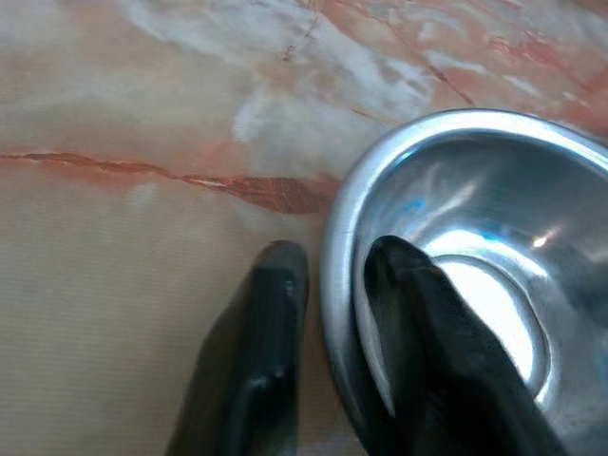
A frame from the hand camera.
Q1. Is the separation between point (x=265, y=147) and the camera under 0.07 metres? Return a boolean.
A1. false

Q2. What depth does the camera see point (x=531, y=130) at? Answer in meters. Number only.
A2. 0.122

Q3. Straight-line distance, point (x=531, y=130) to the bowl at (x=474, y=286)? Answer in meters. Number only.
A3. 0.056

